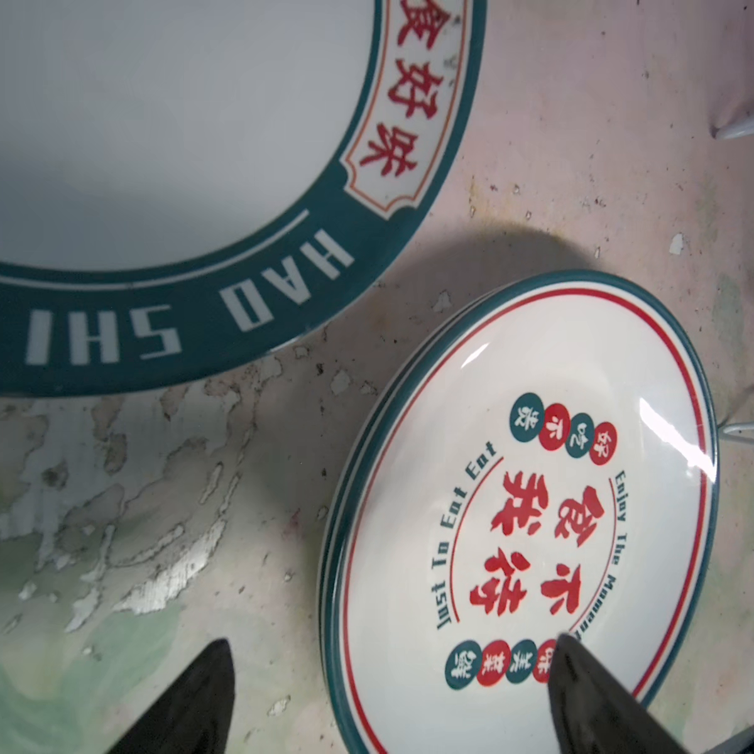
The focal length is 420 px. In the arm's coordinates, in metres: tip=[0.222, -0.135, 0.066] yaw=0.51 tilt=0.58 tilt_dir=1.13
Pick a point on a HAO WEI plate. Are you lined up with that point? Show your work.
HAO WEI plate: at (105, 192)
Where the gripper would land: (336, 591)
Gap right in the picture ≈ -0.047 m
Gap up in the picture ≈ 0.094 m
Picture right, in the arm's axes = (cos(yaw), sin(yaw)) = (cos(0.51), sin(0.51)) = (0.873, 0.488)
Picture up, in the arm's axes = (-sin(yaw), cos(yaw)) = (-0.488, 0.873)
Move = gap right * picture right + gap up * picture up = -0.047 * (0.873, 0.488) + 0.094 * (-0.488, 0.873) = (-0.087, 0.059) m
New position = tip + move = (0.222, -0.135) + (-0.087, 0.059) = (0.135, -0.076) m
Length of the move = sqrt((-0.087)^2 + 0.059^2) = 0.105 m
Lined up (within 0.02 m)? 0.105 >= 0.02, so no
